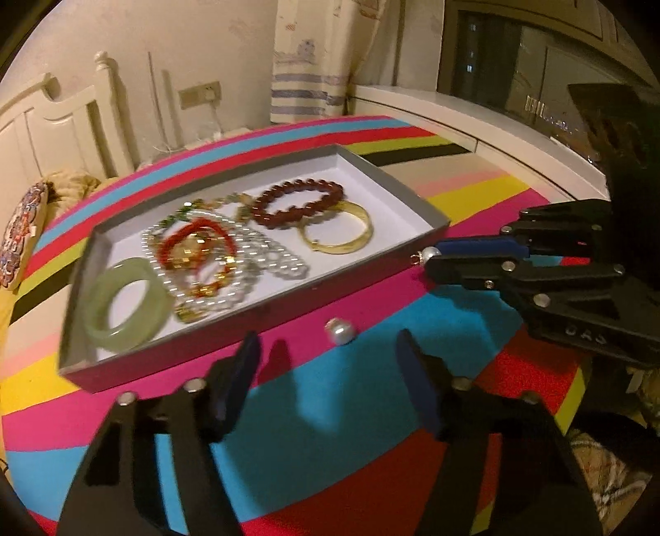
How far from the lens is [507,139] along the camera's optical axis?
0.32 m

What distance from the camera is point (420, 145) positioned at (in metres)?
0.38

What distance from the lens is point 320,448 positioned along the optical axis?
0.10 m

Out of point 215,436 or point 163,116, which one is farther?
point 163,116

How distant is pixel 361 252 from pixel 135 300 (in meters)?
0.18

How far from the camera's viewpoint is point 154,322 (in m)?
0.14

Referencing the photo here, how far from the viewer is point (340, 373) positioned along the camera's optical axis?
0.426 ft

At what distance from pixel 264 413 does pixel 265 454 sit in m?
0.02

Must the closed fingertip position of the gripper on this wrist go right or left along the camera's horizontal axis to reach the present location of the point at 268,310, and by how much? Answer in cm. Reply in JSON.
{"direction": "left", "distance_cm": 3.2}

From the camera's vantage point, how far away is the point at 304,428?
0.11 metres

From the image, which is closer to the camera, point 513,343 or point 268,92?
point 513,343

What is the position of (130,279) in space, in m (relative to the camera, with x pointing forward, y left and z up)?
(0.162, 0.162, -0.007)

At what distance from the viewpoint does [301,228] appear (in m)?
0.21

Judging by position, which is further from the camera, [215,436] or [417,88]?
[417,88]

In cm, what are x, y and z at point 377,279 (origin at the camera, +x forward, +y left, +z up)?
(16.9, -3.2, -0.6)

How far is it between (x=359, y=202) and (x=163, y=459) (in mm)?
256

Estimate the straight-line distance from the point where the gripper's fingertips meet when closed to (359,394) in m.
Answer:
0.04

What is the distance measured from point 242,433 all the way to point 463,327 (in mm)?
146

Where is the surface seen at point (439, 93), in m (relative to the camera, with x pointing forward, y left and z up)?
(0.691, -0.402, 0.641)

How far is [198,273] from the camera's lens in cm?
17.4

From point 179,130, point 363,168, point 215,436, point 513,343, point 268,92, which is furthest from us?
point 268,92

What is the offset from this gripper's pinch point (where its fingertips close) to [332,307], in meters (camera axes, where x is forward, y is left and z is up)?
(0.029, -0.002, 0.012)

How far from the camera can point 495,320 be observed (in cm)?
15.0

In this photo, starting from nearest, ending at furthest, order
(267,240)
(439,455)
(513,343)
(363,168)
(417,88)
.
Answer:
1. (439,455)
2. (513,343)
3. (267,240)
4. (363,168)
5. (417,88)

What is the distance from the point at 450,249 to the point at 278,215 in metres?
0.13

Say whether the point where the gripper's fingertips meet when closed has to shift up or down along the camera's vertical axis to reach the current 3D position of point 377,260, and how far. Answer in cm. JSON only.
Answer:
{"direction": "up", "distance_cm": 4.1}

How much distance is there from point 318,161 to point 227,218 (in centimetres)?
13.4
